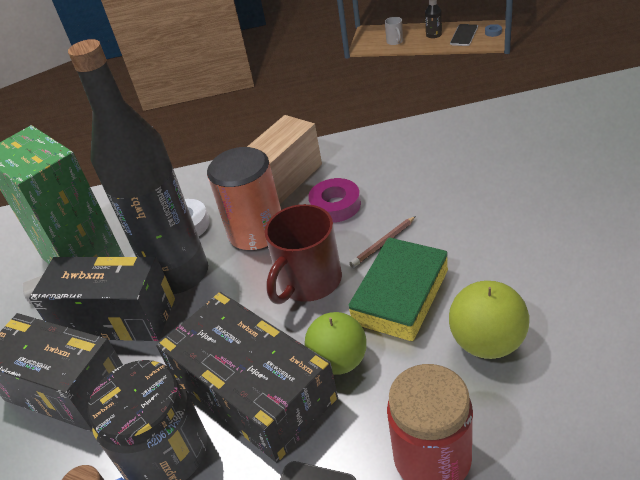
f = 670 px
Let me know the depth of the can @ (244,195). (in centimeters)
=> 76.3 cm.
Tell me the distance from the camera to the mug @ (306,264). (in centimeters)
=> 71.3 cm.
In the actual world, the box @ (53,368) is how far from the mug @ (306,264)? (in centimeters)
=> 27.1 cm.
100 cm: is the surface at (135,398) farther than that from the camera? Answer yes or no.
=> No.
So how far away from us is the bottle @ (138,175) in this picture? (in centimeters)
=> 67.5 cm.
